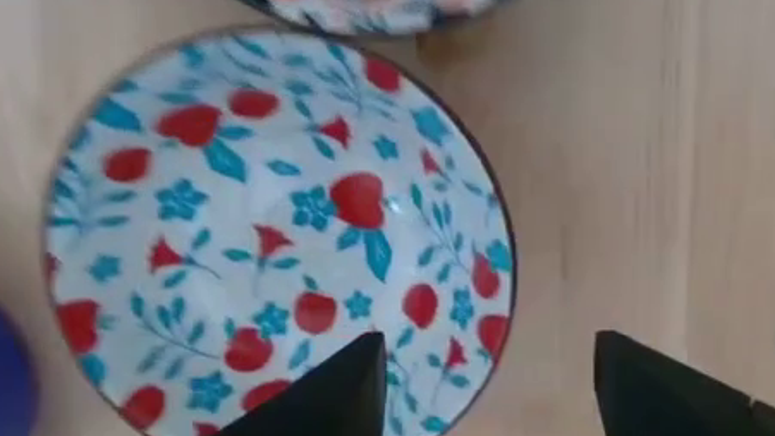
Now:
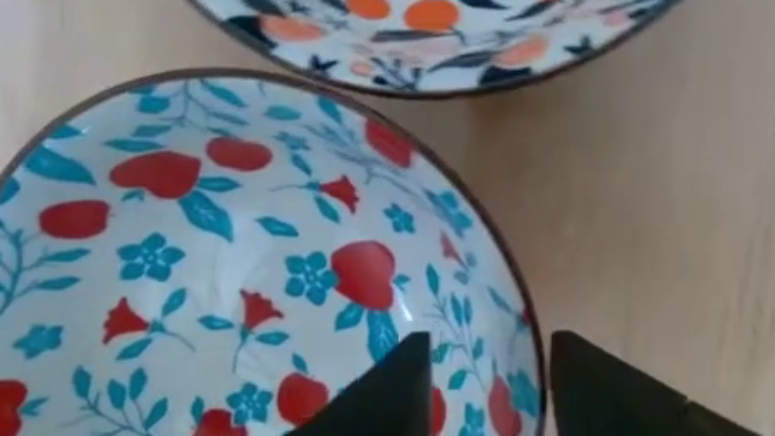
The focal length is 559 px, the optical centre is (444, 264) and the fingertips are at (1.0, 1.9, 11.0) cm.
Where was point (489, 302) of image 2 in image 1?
[465, 193]
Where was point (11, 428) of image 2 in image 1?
[91, 339]
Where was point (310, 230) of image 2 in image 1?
[310, 168]
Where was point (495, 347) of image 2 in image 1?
[473, 230]
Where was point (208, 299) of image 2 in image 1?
[229, 234]
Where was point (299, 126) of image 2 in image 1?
[308, 71]
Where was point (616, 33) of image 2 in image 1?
out of view
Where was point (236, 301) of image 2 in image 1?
[252, 234]
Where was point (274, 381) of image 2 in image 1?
[289, 300]
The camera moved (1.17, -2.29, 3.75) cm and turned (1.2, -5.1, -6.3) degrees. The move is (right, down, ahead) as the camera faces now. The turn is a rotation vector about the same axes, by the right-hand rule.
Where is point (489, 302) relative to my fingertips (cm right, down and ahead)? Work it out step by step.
In image 1: (465, 193)
Lens distortion: small
With the camera's turn undone = (465, 193) rotated by (-1.2, 5.1, 6.3) degrees = (522, 210)
Disparity in y = 210 − 302 = -92 px
Pixels from centre = 210 − 264 = -54 px
Depth = (focal length × move down − pixels from centre × move ahead) / disparity = (559 × (-2.29) − (-54) × 3.75) / (-92) = (-1280.11 − (-202.5)) / (-92) = -1077.61 / (-92) = 11.7 cm
Right of the camera = (x − centre x) × depth / focal length = (489 − 444) × 11.7 / 559 = 0.9 cm
Down from the camera = (y − centre y) × depth / focal length = (302 − 264) × 11.7 / 559 = 0.8 cm
From the fingertips = (right, down, depth) − fingertips = (0.9, 0.8, 11.7) − (1.0, 1.9, 11.0) = (-0.1, -1.1, 0.7) cm
Between the fingers? maybe
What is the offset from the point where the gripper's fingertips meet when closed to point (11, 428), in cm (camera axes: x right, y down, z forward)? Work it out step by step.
In image 1: (91, 339)
Lens distortion: small
With the camera's turn undone = (91, 339) rotated by (-1.2, 5.1, 6.3) degrees = (150, 312)
Disparity in x = 150 − 11 = 139 px
Pixels from centre = 150 − 444 = -294 px
Depth = (focal length × move right − pixels from centre × move ahead) / disparity = (559 × 1.17 − (-294) × 3.75) / 139 = (654.03 − (-1102.5)) / 139 = 1756.53 / 139 = 12.6 cm
Right of the camera ≈ -9.9 cm
Down from the camera ≈ 3.8 cm
From the fingertips = (right, down, depth) − fingertips = (-9.9, 3.8, 12.6) − (1.0, 1.9, 11.0) = (-10.9, 1.9, 1.6) cm
Between the fingers? no
